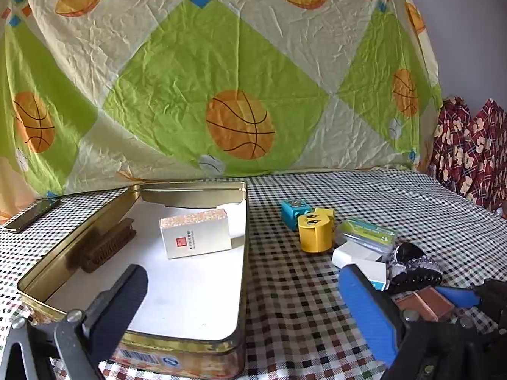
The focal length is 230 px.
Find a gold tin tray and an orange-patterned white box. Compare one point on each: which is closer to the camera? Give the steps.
Gold tin tray: at (216, 360), depth ≈ 10.9 cm
Orange-patterned white box: at (203, 232), depth ≈ 25.4 cm
Comparison: 10.9 < 25.4
Closer to the camera: gold tin tray
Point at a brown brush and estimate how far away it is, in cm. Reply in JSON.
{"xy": [115, 239], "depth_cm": 25.3}
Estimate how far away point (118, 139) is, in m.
0.465
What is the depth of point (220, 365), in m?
0.112
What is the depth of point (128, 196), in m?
0.355
